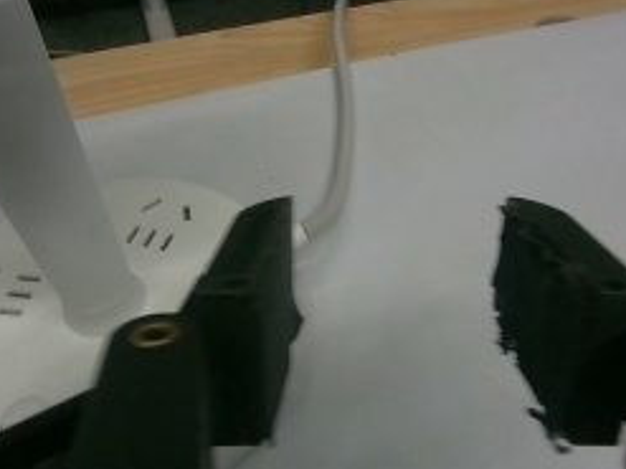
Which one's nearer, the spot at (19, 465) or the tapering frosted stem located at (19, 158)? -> The spot at (19, 465) sits closer.
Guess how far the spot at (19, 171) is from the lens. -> I'd say 12.4 centimeters.
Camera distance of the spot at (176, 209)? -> Around 20.1 centimeters.
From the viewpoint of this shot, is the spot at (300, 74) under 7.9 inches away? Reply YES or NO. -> NO
